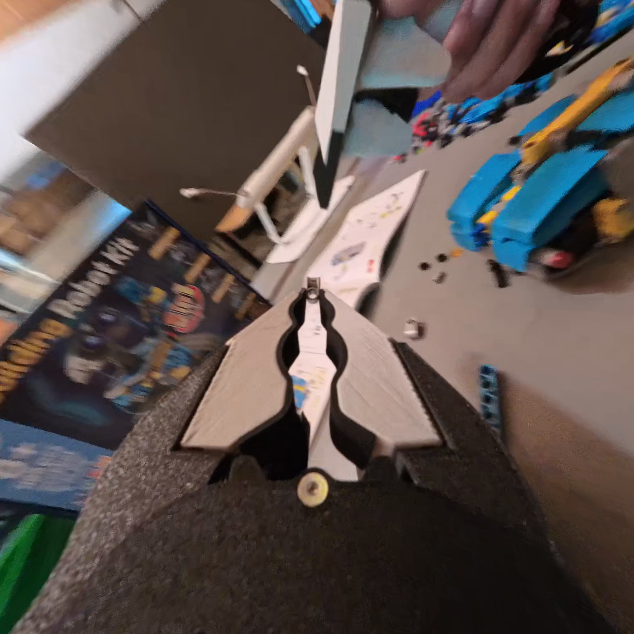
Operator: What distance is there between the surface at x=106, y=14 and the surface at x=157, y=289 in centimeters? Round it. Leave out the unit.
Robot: 486
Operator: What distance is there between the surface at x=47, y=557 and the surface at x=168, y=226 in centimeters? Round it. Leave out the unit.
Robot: 35
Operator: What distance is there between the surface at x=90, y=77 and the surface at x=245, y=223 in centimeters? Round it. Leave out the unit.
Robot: 204
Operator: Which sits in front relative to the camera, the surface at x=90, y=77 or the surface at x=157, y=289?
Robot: surface at x=157, y=289
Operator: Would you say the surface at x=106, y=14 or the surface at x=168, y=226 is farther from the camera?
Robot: surface at x=106, y=14
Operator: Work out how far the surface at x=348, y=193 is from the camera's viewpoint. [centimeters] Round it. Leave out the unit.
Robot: 50
